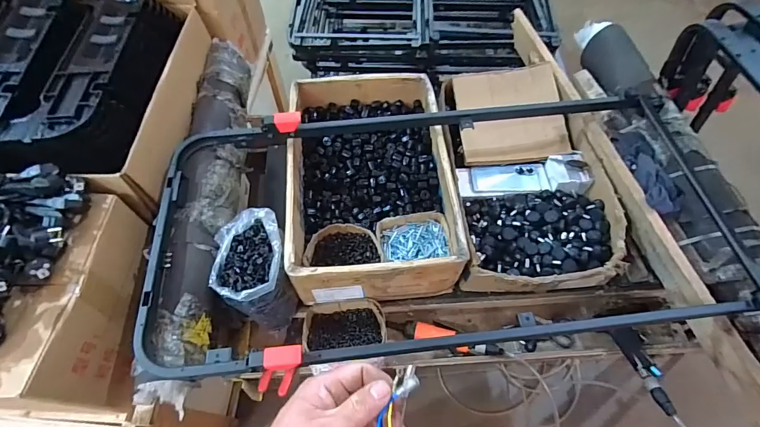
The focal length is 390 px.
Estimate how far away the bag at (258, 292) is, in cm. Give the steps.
Opposite edges: (248, 208), (277, 330)
Real size: about 26.5 cm
Size in pixels = sqrt((277 - 248)^2 + (330 - 208)^2) = 125 px
Depth = focal length * real size / size in pixels = 390 * 26.5 / 125 = 82.7 cm
